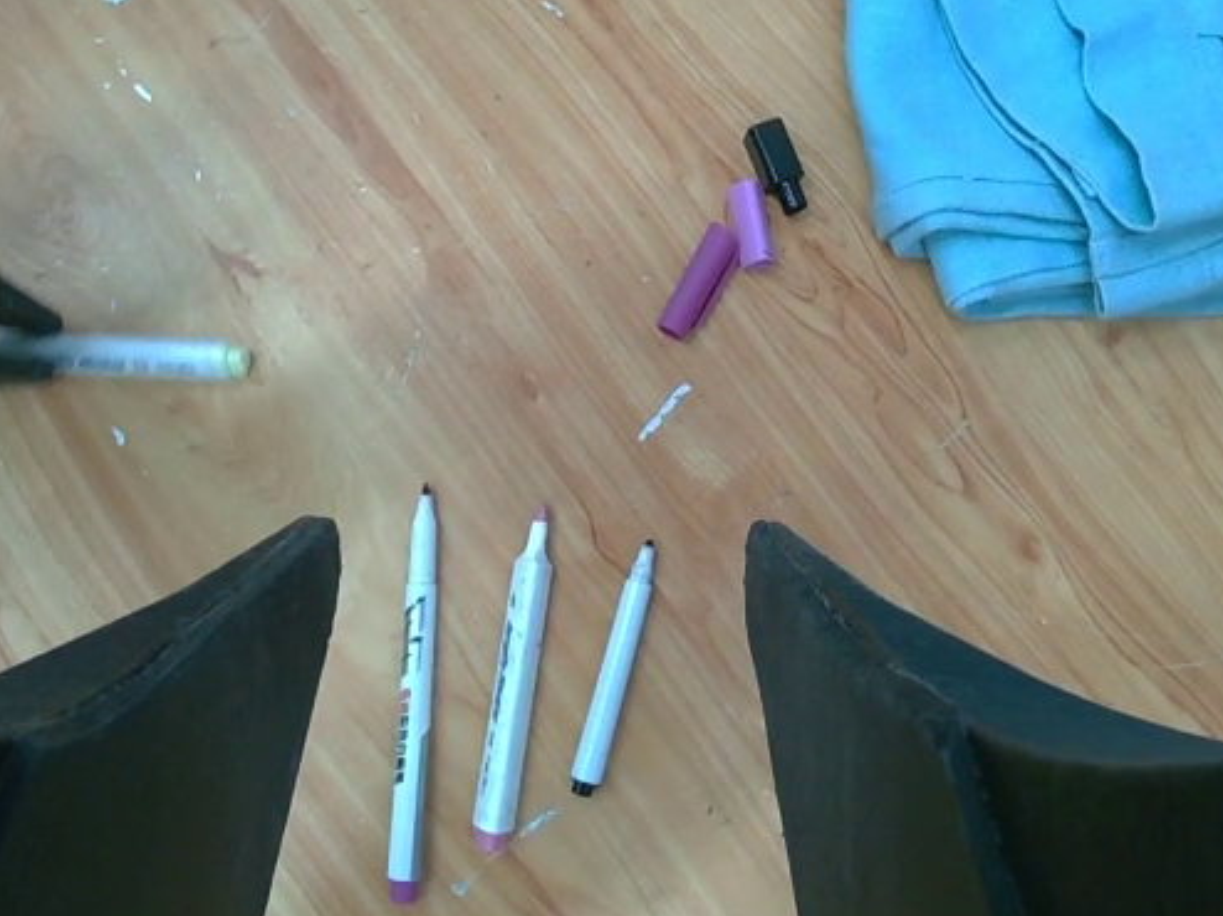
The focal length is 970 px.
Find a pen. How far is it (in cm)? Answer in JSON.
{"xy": [600, 724], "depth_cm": 31.2}
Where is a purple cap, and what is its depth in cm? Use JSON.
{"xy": [699, 288], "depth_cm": 33.3}
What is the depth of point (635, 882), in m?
0.313
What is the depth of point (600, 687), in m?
0.315
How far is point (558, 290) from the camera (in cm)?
34.1
